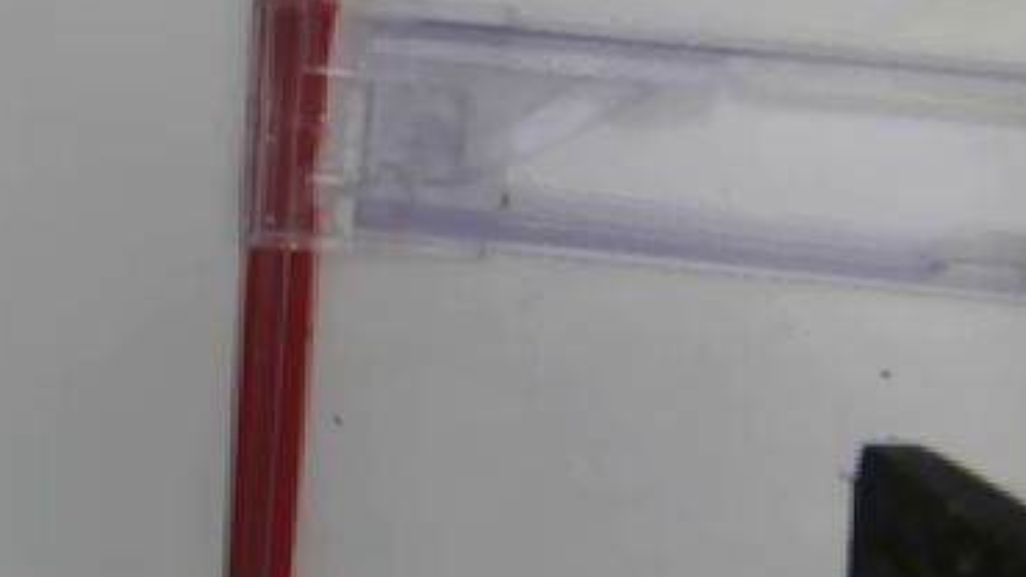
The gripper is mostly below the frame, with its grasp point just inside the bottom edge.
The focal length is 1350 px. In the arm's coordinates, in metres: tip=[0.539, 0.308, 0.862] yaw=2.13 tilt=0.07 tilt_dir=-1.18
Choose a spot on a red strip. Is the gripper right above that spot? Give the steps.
Red strip: pixel (253, 556)
Going straight down, the gripper lands at: (389, 207)
Offset right in the image ≈ -0.023 m
Offset up in the image ≈ -0.063 m
Image right, in the arm's axes = (cos(yaw), sin(yaw)) = (cos(2.13), sin(2.13)) = (-0.531, 0.848)
Image up, in the arm's axes = (-sin(yaw), cos(yaw)) = (-0.848, -0.531)
Move = offset right × image right + offset up × image up = -0.023 × (-0.531, 0.848) + (-0.063) × (-0.848, -0.531) = (0.066, 0.014) m
New position = tip + move = (0.539, 0.308) + (0.066, 0.014) = (0.605, 0.322) m
Length of the move = √(0.066² + 0.014²) = 0.067 m
Lined up (within 0.02 m)? 0.067 ≥ 0.02, so no
